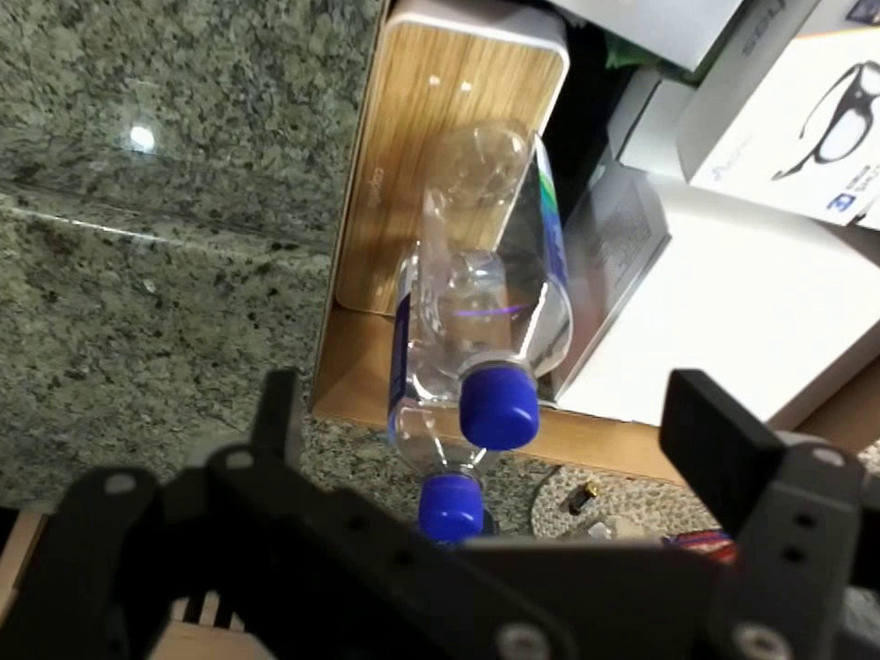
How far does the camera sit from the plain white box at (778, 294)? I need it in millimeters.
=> ~364 mm
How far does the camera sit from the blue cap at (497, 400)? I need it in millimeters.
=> ~259 mm
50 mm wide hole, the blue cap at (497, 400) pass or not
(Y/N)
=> Y
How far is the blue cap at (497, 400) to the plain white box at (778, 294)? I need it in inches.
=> ~8.2 in
